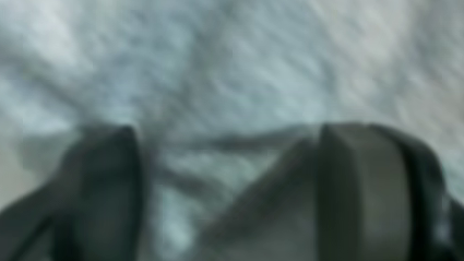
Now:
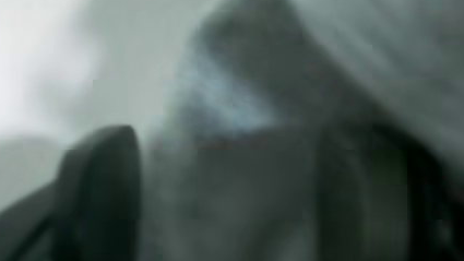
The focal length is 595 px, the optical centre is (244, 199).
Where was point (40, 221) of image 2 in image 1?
on the gripper
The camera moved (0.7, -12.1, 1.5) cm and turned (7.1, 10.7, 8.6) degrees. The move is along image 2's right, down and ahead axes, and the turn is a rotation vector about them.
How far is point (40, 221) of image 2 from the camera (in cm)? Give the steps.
Same point in image 1: it moves with the camera, so can't triangulate
Estimated depth ~ 8.8 cm
